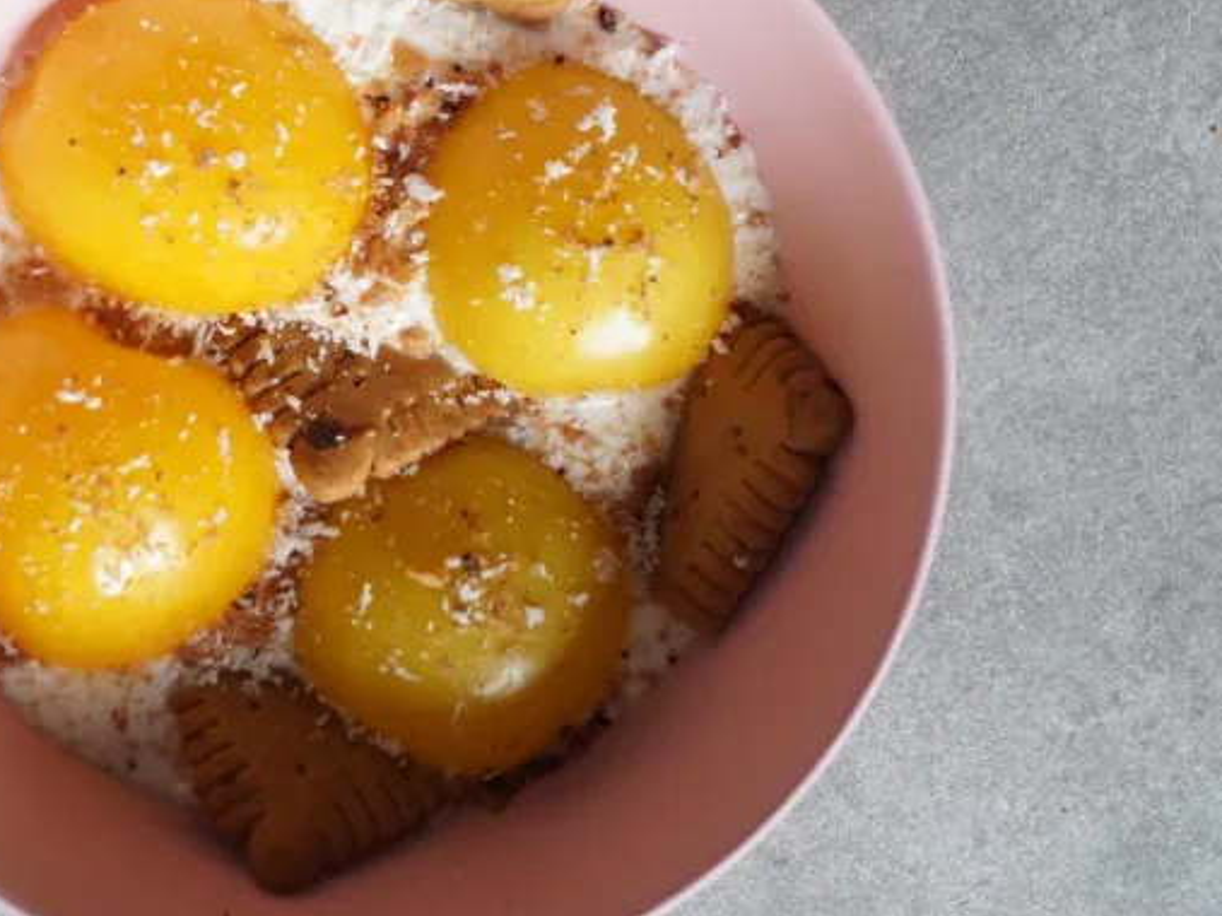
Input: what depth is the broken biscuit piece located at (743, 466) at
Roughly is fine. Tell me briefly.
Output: Its depth is about 0.32 m.
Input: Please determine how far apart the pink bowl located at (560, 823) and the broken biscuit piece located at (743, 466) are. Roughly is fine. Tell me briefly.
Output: Close to 0.05 m.
